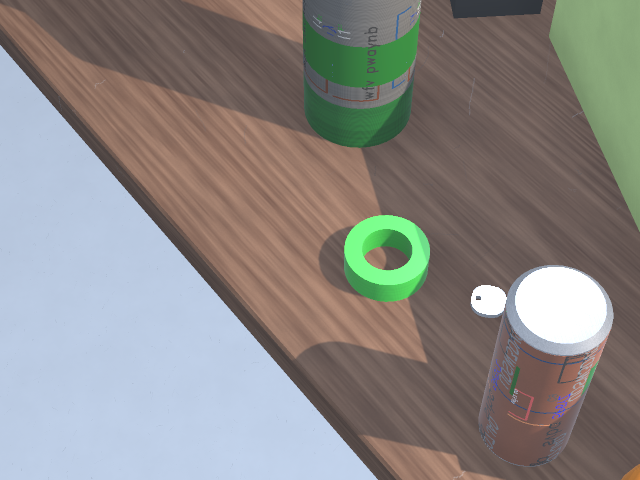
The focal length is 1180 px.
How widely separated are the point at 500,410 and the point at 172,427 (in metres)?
0.989

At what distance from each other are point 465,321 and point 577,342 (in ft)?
0.550

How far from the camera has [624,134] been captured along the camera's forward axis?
0.773 m

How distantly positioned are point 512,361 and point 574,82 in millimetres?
314

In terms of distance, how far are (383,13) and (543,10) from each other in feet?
0.738

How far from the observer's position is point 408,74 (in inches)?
30.88

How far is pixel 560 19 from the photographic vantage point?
85.2 centimetres

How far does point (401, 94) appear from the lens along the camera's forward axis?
79.2 centimetres

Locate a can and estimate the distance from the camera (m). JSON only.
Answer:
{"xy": [543, 363], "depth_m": 0.582}

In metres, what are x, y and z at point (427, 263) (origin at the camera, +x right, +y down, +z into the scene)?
(0.067, 0.015, 0.739)

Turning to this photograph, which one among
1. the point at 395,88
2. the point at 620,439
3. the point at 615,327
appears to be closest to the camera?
the point at 620,439

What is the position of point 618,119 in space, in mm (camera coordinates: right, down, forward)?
(197, -79, 779)

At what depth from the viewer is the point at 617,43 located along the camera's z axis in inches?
29.87

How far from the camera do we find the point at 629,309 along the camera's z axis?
0.741 meters

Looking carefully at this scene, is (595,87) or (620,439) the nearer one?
(620,439)

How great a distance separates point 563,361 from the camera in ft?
1.893

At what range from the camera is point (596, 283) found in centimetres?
59.3

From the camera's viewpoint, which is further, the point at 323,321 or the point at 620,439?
the point at 323,321
